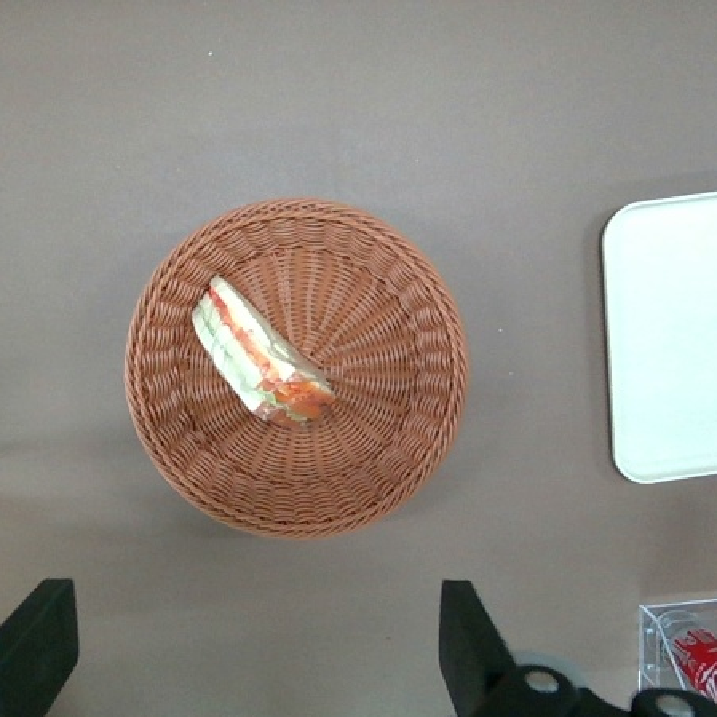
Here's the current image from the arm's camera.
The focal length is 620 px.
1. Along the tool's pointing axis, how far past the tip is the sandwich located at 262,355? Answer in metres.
Roughly 0.335 m
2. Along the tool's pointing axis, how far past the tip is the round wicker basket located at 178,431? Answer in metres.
Roughly 0.401 m
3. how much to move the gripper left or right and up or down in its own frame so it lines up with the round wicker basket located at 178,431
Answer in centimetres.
10.6 cm left and 5.1 cm down
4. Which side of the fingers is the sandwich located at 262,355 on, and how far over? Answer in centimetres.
2.3 cm left
